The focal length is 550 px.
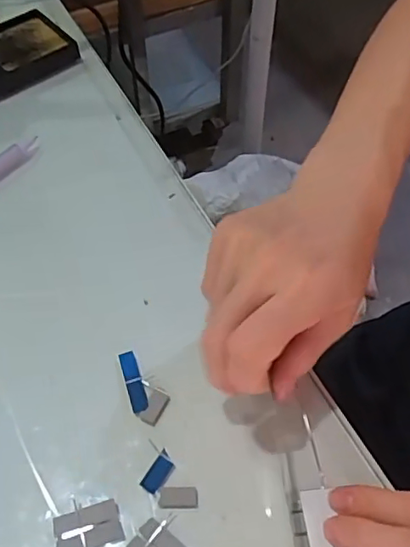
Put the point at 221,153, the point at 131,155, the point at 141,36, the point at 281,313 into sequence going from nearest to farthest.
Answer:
the point at 281,313 → the point at 131,155 → the point at 141,36 → the point at 221,153

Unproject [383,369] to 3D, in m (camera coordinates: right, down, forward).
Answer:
(0.143, 0.078, 0.451)

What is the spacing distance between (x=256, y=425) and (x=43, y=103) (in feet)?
1.07

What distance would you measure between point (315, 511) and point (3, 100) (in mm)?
400

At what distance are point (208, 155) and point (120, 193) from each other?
1268mm

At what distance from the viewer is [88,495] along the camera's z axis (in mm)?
276

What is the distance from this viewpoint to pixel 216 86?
148.1 cm

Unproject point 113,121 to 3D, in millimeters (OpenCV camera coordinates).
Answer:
(-75, -124, 455)

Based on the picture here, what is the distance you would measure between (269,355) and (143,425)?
0.09 m

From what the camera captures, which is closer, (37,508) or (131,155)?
(37,508)

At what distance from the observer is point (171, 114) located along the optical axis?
59.04 inches

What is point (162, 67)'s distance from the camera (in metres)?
1.36

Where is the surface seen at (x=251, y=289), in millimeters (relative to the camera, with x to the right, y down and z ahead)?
(22, 8, 262)

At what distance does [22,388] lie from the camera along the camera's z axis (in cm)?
32.0

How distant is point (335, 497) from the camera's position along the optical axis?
27.3cm

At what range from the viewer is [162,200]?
409 mm

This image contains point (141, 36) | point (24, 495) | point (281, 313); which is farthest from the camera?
point (141, 36)

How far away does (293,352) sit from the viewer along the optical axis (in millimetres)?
256

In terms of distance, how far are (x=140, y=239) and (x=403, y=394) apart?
0.23 metres

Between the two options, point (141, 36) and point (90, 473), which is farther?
point (141, 36)

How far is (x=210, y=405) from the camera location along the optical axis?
0.31 m

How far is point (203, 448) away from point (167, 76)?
1.25 m

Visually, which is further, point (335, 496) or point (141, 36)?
point (141, 36)
